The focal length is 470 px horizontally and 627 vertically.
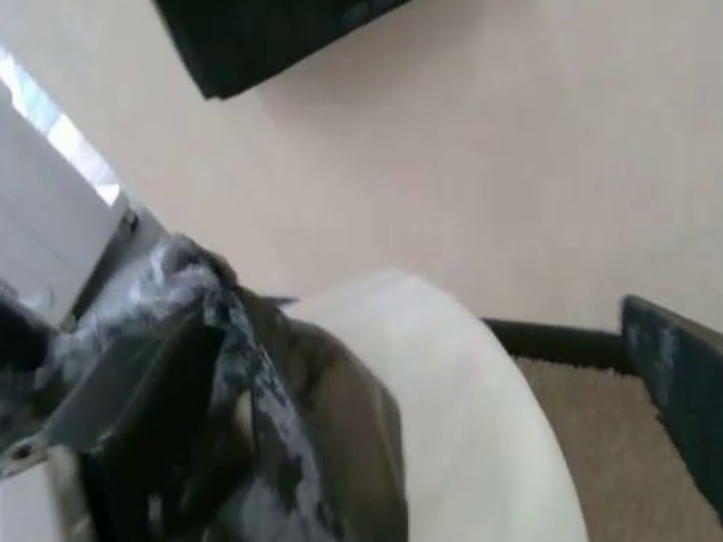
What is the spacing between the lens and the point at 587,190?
1.286ft

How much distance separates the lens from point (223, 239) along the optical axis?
76.9cm

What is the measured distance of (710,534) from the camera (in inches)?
16.75

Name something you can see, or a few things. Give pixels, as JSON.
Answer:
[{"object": "round cream-white trash bin", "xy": [467, 445]}]

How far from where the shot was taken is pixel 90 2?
0.505 m

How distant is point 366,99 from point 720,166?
280 mm

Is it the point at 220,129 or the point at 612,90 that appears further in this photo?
the point at 220,129

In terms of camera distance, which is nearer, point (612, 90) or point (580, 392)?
point (612, 90)

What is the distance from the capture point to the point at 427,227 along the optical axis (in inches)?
20.58

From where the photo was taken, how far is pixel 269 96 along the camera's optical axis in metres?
0.487

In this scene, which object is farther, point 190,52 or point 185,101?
point 185,101

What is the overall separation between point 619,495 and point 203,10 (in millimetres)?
515

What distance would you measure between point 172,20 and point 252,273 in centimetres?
49.4

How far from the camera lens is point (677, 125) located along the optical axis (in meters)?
0.320

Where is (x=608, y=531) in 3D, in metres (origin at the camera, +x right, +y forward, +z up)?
(0.255, 0.467, -0.201)

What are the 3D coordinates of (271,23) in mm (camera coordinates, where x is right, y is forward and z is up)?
(-62, 325, 127)

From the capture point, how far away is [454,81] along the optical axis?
0.378 metres

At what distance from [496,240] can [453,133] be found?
0.373 feet
